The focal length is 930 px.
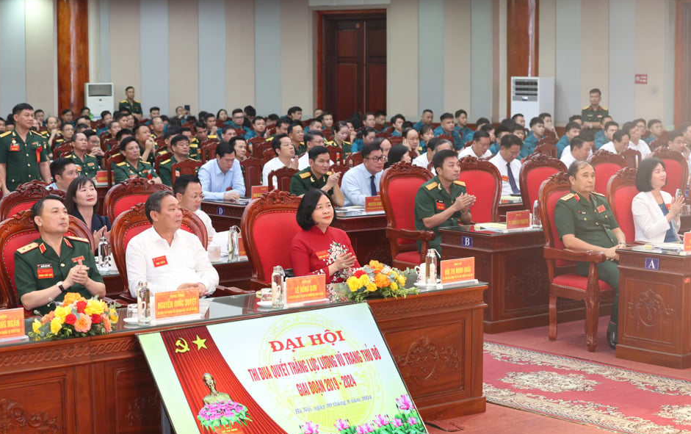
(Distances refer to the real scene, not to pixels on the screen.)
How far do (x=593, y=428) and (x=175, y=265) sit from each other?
1.87 meters

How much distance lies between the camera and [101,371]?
297 cm

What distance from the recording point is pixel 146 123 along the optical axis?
55.0ft

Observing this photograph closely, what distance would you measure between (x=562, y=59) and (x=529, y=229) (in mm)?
9864

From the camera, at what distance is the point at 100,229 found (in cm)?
489

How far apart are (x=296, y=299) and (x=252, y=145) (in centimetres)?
830

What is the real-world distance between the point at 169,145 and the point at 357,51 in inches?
355

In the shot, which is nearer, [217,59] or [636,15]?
[636,15]

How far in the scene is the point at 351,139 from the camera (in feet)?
42.2

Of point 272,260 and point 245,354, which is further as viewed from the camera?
point 272,260

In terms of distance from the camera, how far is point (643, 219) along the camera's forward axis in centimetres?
537

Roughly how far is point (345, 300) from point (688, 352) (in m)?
2.17

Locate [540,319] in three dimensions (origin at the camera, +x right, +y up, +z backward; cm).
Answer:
(120, -63, -571)

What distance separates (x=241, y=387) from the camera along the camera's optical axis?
3.07 m

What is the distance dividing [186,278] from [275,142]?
3.84 meters

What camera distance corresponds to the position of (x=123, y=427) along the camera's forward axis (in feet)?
9.89

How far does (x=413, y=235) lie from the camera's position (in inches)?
228

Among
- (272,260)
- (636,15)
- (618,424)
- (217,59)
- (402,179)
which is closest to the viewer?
(618,424)

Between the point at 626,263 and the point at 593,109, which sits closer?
the point at 626,263

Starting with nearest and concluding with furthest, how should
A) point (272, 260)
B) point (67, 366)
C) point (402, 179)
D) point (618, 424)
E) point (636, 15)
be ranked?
point (67, 366) < point (618, 424) < point (272, 260) < point (402, 179) < point (636, 15)

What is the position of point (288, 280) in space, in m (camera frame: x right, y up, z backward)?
(-0.21, -0.24, -3.43)

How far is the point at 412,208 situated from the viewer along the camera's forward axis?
6.05 metres

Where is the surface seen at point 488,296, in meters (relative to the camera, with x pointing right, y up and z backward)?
(0.85, -0.47, -5.51)
